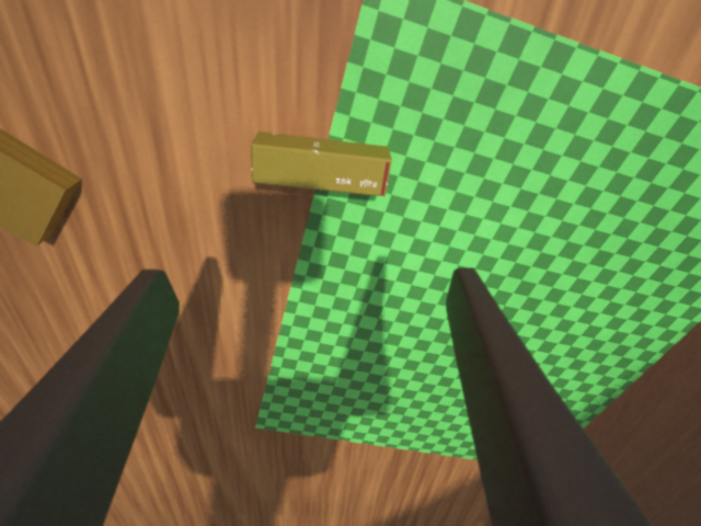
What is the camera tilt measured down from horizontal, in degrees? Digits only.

55

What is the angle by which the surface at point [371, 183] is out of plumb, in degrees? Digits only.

90

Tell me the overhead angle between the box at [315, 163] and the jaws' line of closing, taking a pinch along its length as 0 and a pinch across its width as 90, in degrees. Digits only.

7

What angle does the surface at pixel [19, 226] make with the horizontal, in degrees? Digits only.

0

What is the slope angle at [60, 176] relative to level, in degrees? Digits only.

90

